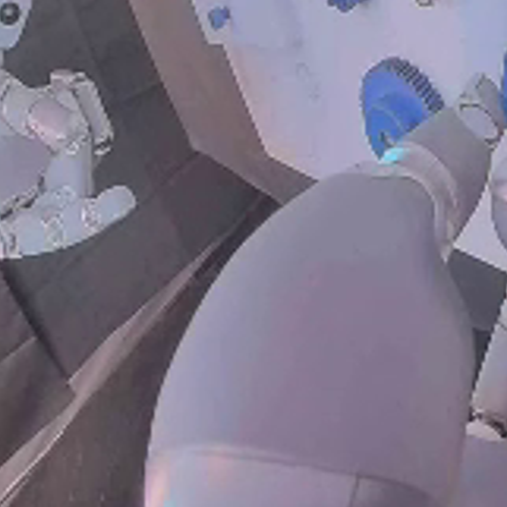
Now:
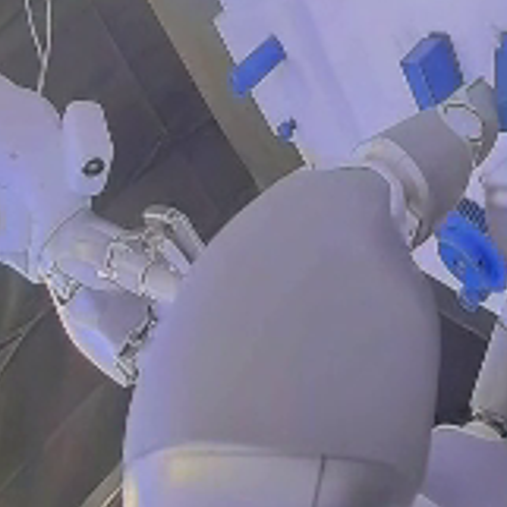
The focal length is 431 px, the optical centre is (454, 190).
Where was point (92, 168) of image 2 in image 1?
[7, 14]
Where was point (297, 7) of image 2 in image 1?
out of view
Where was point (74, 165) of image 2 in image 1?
out of view
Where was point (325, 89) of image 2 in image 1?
out of view
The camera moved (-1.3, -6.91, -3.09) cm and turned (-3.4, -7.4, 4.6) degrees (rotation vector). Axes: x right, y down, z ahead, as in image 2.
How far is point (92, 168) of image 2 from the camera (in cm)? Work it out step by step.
In image 1: (7, 14)
Lens distortion: too large to triangulate
Depth ≈ 24.3 cm
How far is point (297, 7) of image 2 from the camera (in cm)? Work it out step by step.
In image 1: out of view, so can't triangulate
Depth ≈ 23.7 cm
